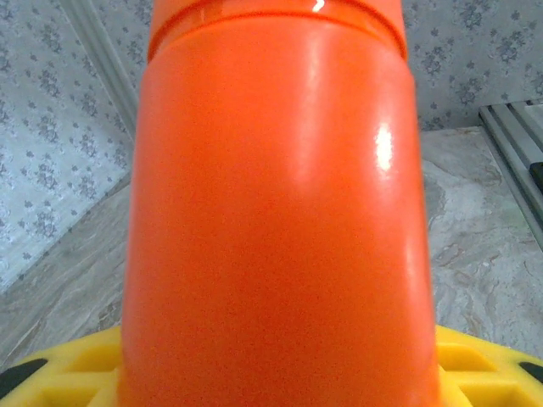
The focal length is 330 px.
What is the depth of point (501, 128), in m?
0.534
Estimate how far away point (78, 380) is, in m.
0.057
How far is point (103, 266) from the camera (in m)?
0.499
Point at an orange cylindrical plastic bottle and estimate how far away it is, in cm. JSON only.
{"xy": [280, 287], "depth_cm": 4.6}
